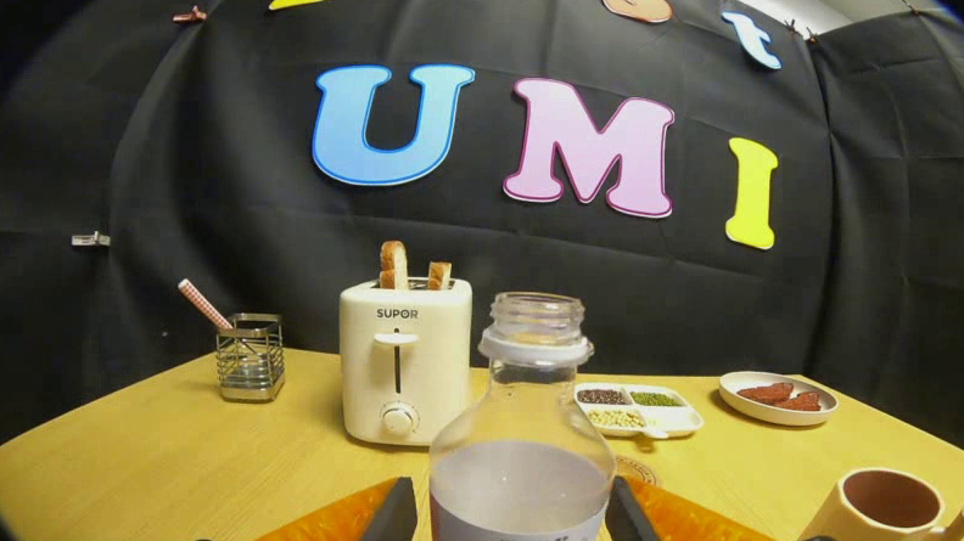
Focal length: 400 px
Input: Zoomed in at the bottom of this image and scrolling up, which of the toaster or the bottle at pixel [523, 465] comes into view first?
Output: the bottle
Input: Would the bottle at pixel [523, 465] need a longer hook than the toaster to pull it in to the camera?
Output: no
